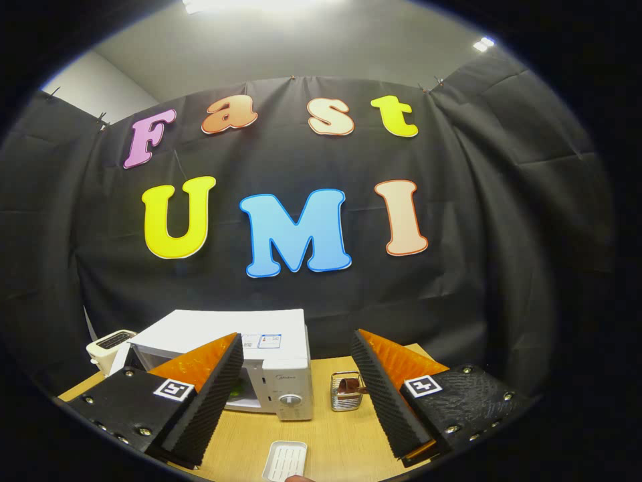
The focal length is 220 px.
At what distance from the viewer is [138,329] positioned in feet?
1.741

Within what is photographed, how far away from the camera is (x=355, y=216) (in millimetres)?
719

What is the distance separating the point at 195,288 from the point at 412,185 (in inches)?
35.11

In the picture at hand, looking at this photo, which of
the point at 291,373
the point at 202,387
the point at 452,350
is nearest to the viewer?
the point at 202,387

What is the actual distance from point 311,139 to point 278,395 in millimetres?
852

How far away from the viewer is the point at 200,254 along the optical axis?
62.3 cm

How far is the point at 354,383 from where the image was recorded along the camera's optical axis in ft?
1.313

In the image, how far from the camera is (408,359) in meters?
0.097

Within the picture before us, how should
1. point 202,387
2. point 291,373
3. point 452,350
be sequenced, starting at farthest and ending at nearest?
point 452,350 → point 291,373 → point 202,387

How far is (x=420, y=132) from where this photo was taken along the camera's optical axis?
0.766 m

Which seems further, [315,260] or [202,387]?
[315,260]

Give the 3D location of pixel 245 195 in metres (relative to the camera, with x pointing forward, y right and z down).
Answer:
(0.658, -0.244, -0.170)

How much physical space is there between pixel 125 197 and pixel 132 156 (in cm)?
21.2

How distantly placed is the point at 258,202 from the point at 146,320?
0.673 meters

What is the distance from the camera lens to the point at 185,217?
60.8 centimetres

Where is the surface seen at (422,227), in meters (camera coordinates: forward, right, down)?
(0.739, 0.382, -0.056)

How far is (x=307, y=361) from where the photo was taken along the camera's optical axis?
31.5 centimetres

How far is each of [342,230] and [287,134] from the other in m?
0.440

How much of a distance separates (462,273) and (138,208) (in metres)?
1.255

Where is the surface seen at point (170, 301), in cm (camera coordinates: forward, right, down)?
(58.8, -52.6, 24.4)

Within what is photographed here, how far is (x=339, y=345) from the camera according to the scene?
671 millimetres

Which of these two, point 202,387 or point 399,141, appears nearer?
point 202,387

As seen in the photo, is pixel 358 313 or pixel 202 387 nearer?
pixel 202 387
